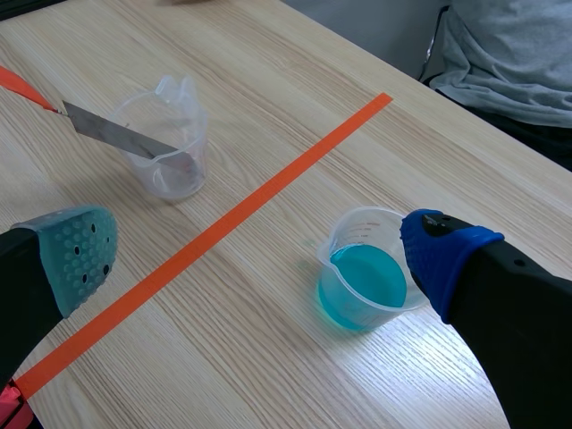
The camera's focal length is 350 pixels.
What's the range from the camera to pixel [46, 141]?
420 mm.
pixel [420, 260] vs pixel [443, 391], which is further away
Pixel [443, 391].
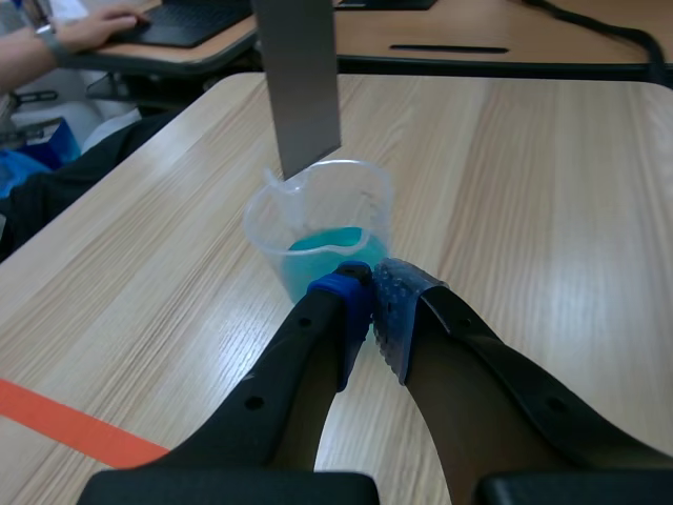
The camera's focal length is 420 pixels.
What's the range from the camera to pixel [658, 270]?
290 mm.
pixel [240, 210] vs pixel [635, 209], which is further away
Pixel [240, 210].
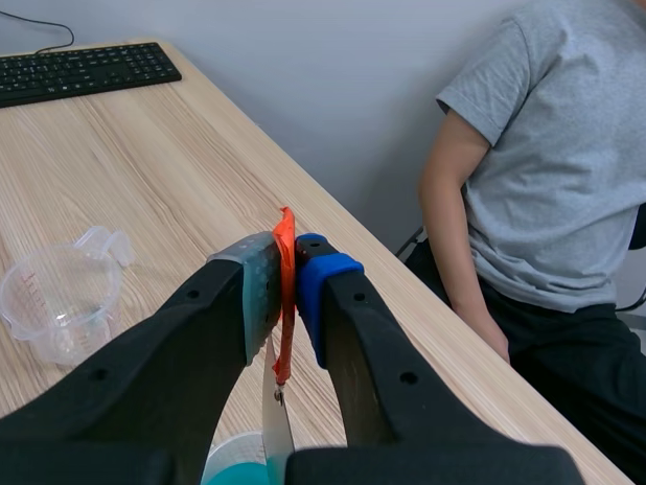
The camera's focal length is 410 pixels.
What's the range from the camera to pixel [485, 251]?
765 mm.
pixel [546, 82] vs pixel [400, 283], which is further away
Pixel [546, 82].
